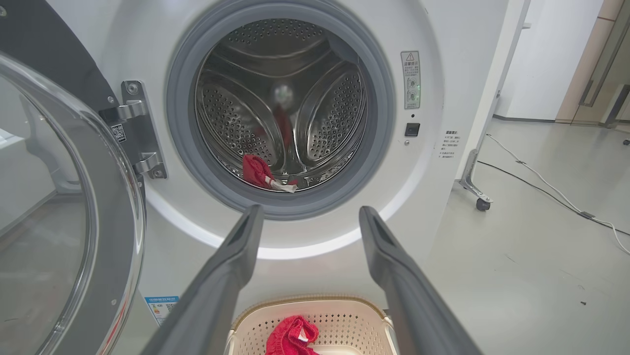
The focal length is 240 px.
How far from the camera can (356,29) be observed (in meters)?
0.28

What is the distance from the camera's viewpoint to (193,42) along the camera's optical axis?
28.3 cm

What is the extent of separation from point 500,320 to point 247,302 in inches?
22.98

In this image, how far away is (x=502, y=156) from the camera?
1.56 metres

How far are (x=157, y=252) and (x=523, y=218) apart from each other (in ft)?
3.99

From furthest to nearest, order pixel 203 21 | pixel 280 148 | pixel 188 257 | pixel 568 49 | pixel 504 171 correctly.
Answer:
pixel 568 49
pixel 504 171
pixel 280 148
pixel 188 257
pixel 203 21

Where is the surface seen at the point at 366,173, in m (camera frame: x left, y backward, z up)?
(-0.081, -0.380, 0.001)

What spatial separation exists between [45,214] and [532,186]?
5.439 ft

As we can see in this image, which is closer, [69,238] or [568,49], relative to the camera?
[69,238]

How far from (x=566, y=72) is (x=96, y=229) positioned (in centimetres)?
334.1

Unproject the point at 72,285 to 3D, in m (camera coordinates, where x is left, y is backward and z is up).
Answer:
(0.216, -0.203, -0.098)

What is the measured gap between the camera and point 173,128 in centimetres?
31.9

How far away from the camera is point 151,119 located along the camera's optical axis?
307 mm

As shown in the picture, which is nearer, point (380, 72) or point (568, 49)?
point (380, 72)

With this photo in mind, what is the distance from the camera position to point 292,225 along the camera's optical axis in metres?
0.41

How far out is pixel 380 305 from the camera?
1.671ft

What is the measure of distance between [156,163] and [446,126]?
408 millimetres

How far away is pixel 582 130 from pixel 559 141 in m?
0.78

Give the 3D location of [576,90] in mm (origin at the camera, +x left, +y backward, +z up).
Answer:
(-2515, -2183, 817)

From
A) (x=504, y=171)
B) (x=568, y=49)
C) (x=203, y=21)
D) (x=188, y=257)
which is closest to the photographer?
(x=203, y=21)

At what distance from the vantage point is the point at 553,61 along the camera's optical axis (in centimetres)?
209.4

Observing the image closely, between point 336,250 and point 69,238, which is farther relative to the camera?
point 336,250

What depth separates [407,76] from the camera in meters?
0.32
